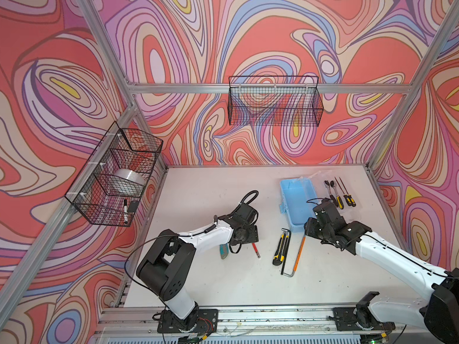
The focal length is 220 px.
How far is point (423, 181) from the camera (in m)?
0.880
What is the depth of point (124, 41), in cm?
79.5
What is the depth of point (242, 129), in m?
1.109
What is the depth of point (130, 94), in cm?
91.0
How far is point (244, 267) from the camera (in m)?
0.878
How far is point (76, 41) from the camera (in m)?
0.685
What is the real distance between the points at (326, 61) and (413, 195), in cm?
67.6
